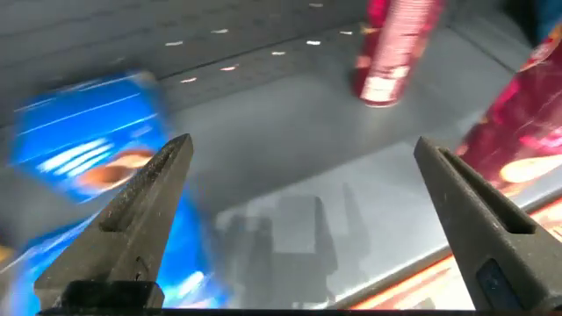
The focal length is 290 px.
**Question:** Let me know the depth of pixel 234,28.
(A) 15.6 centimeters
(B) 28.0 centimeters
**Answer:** (B)

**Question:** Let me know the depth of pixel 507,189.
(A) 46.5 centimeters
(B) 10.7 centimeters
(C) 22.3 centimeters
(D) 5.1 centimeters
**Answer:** (C)

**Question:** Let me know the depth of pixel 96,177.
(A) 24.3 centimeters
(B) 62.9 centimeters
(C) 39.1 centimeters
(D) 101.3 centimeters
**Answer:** (A)

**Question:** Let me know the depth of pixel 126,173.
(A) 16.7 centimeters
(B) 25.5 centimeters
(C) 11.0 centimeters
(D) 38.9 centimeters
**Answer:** (B)

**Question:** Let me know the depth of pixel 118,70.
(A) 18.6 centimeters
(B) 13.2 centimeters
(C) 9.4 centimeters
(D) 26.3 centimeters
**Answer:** (D)

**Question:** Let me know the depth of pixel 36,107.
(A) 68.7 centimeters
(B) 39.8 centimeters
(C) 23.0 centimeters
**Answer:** (C)

